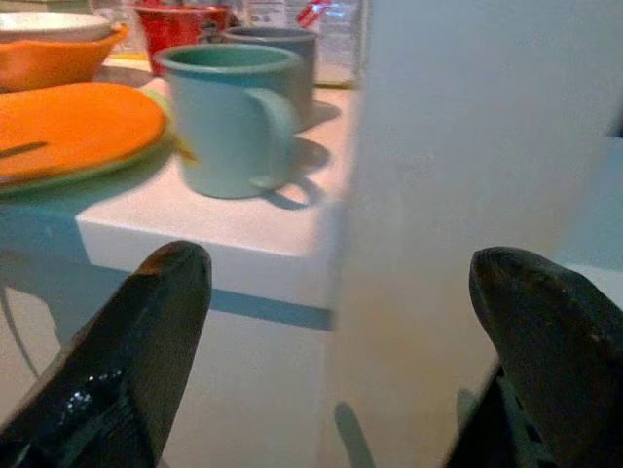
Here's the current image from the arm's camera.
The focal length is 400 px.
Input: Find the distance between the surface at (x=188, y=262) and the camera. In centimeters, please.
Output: 8.5 centimeters
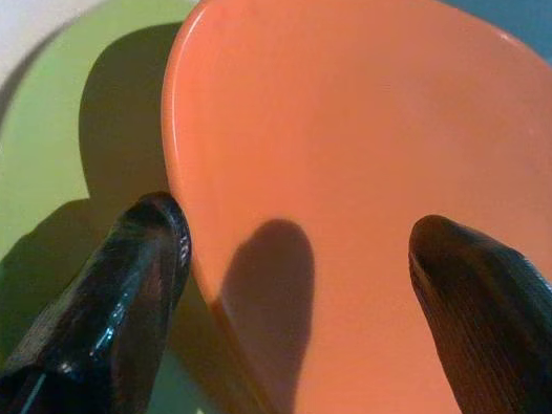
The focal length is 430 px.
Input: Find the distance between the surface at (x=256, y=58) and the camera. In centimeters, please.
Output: 12.9 centimeters
